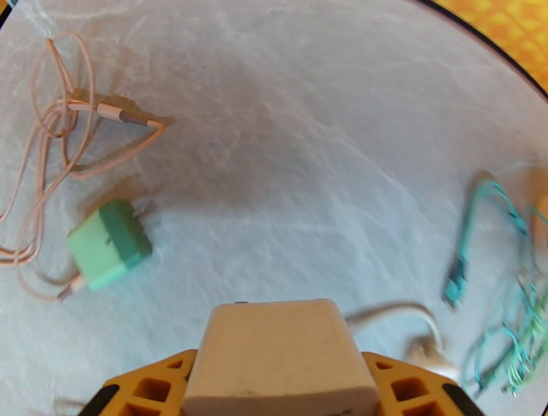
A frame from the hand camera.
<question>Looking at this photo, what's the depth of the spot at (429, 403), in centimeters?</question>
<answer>I'd say 5.4 cm.</answer>
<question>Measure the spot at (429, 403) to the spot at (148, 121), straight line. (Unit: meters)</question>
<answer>roughly 0.204 m</answer>
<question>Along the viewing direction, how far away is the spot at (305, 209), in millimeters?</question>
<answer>Estimated at 192 mm.</answer>
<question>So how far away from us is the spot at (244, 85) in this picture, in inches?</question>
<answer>Somewhere near 7.3 in.</answer>
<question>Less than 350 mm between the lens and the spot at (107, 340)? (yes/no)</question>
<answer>Yes</answer>
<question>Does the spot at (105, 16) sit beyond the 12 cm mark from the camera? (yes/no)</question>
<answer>Yes</answer>
